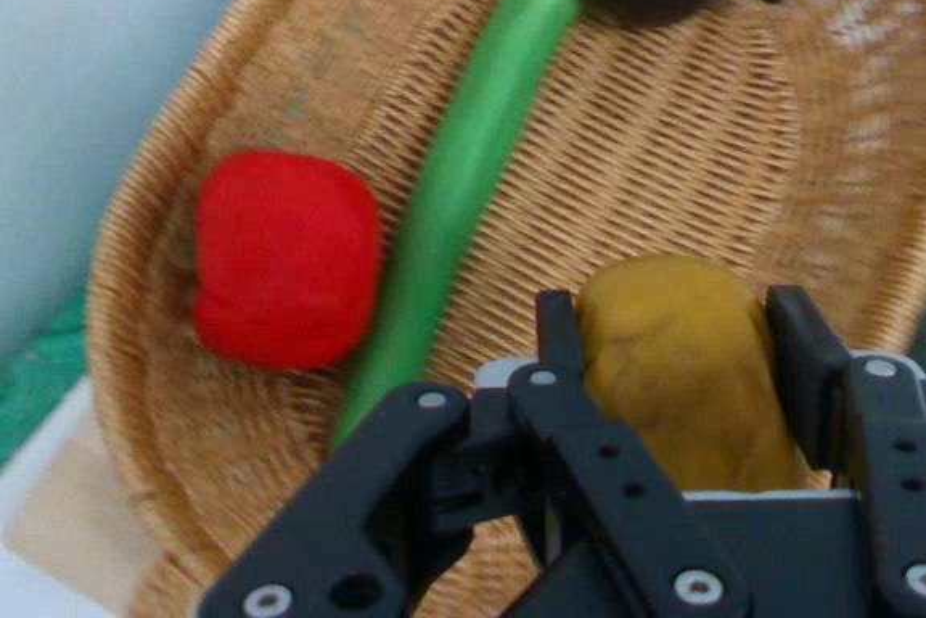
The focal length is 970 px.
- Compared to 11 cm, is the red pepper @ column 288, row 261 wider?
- No.
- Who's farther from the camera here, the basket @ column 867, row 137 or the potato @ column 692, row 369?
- The basket.
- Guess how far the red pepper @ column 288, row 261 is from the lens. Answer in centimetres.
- About 32 cm.
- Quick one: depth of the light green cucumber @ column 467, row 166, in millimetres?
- About 379 mm.
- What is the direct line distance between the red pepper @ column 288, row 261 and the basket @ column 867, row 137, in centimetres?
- About 23 cm.
